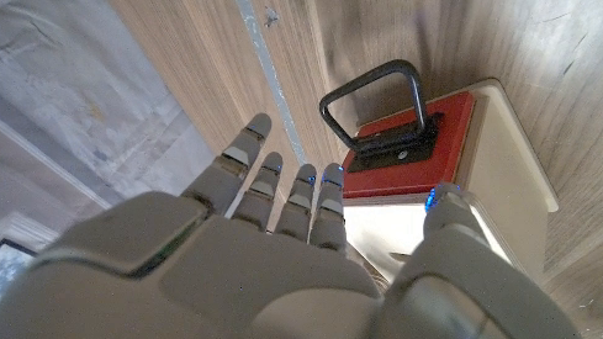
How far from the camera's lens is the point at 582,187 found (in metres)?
0.236

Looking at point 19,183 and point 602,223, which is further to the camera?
point 19,183

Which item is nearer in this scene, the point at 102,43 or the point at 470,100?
the point at 470,100

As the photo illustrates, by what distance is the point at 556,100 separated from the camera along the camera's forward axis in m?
0.196

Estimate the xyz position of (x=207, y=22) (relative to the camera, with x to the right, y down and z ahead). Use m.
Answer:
(-0.111, -0.161, 0.327)

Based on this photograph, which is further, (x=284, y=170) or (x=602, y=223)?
(x=284, y=170)

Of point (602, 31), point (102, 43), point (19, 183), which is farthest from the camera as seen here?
point (102, 43)

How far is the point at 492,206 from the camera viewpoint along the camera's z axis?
181mm

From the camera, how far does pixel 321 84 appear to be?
1.004 ft

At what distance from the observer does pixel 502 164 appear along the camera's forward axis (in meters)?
0.203

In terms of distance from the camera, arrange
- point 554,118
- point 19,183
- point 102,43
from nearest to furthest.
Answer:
point 554,118, point 19,183, point 102,43

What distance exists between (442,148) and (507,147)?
0.217 feet

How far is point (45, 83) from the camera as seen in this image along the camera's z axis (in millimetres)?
364

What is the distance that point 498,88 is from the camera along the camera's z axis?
205 mm

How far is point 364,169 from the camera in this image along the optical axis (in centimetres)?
24.5

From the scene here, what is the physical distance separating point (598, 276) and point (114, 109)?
679 millimetres

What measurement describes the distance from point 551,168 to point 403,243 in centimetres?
14.7

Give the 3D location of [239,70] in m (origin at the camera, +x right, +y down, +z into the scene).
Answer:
(-0.081, -0.120, 0.363)

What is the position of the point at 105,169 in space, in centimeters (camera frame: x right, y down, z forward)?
(-31.5, 0.0, 44.7)

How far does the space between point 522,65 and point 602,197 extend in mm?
145

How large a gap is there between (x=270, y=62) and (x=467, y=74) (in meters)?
0.204

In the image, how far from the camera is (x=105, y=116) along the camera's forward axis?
433mm

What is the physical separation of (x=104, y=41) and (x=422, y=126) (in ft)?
1.510
